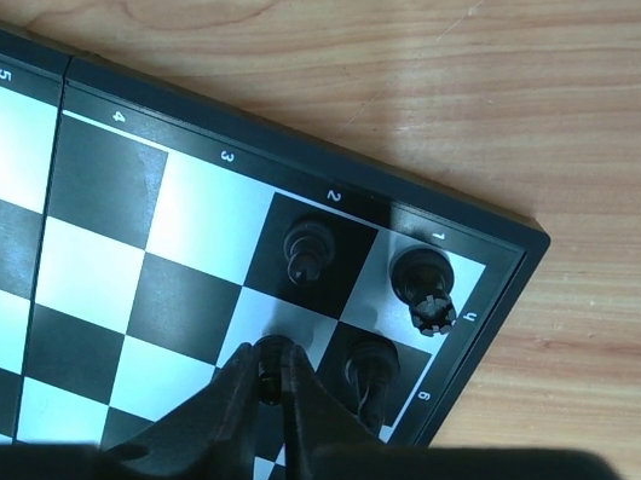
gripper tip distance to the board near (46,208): 8.1 centimetres
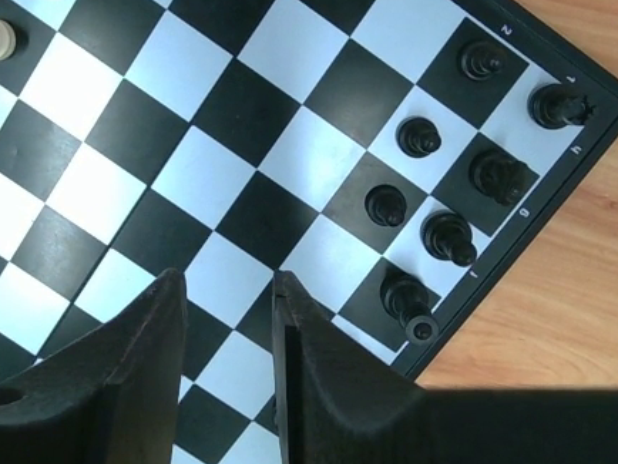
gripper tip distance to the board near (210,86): 11.6 centimetres
